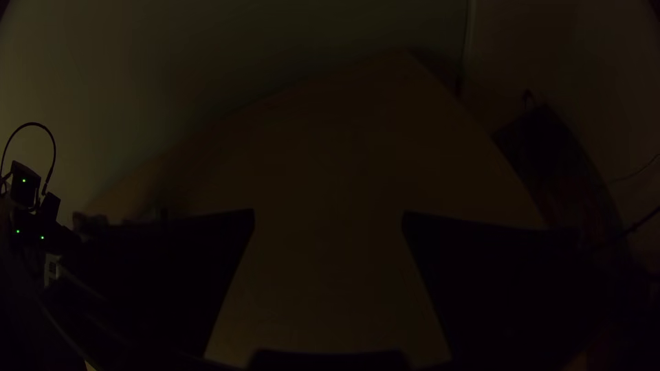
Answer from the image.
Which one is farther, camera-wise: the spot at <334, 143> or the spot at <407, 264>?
spot at <334, 143>
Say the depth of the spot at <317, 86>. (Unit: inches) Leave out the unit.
17.8
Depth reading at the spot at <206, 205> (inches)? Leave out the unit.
14.3
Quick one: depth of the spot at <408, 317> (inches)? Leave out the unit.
8.3
